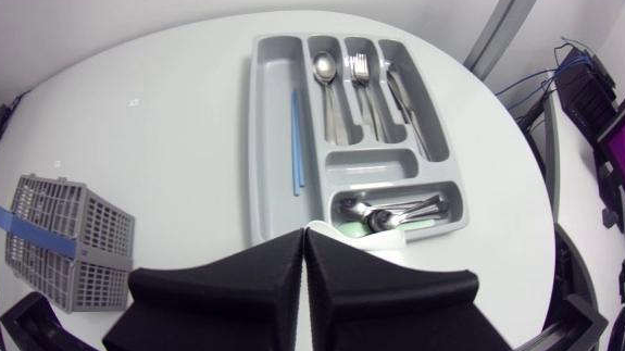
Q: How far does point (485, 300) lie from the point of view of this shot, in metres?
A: Roughly 0.269 m from the viewpoint.
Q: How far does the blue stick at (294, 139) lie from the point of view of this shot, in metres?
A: Roughly 0.352 m from the viewpoint.
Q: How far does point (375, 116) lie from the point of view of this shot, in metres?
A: Roughly 0.381 m from the viewpoint.
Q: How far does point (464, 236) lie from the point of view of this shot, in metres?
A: Roughly 0.311 m from the viewpoint.
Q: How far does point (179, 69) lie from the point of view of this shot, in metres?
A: Roughly 0.414 m from the viewpoint.
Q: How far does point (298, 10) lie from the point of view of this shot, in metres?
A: Roughly 0.522 m from the viewpoint.
